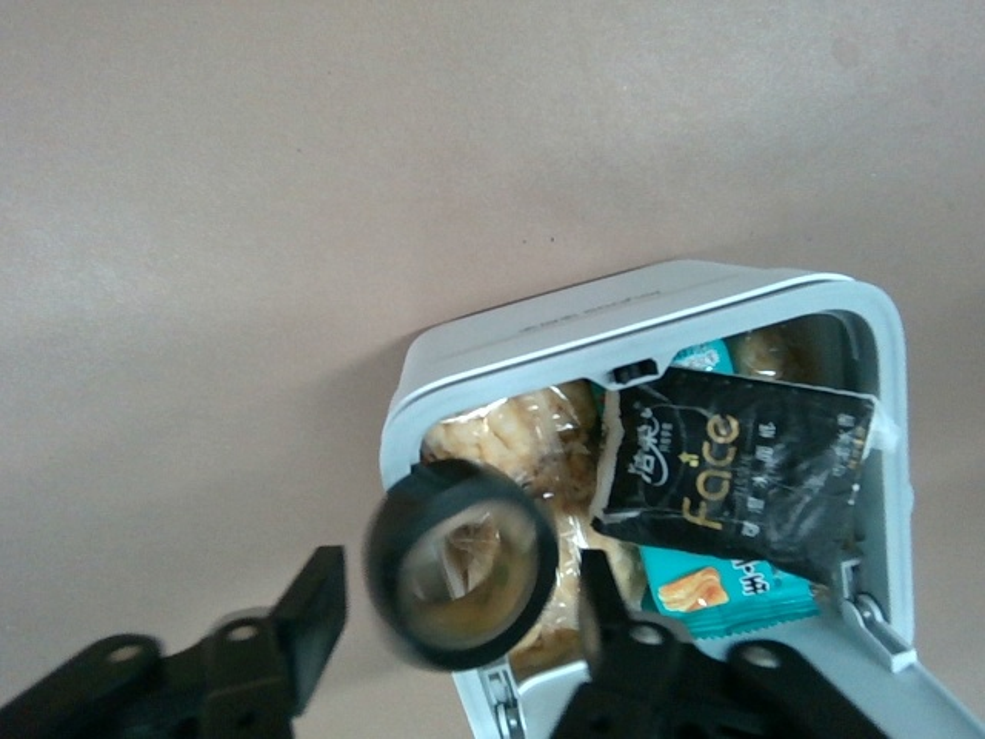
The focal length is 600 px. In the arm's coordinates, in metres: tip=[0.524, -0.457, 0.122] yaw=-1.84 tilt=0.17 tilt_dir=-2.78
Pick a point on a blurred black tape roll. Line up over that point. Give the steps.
Blurred black tape roll: at (457, 567)
Spot straight below the gripper: (459, 601)
Offset right in the image: about 0.000 m
Offset up in the image: about 0.012 m
Image right, in the arm's axes = (cos(yaw), sin(yaw)) = (cos(-1.84), sin(-1.84)) = (-0.266, -0.964)
Image up, in the arm's axes = (-sin(yaw), cos(yaw)) = (0.964, -0.266)
Move = offset right * image right + offset up * image up = 0.000 * (-0.266, -0.964) + 0.012 * (0.964, -0.266) = (0.012, -0.003) m
Goal = tip + move = (0.524, -0.457) + (0.012, -0.003) = (0.536, -0.460) m
Length of the move = sqrt(0.012^2 + (-0.003)^2) = 0.012 m
Lined up to begin with (within 0.02 m)? 0.012 < 0.02, so yes
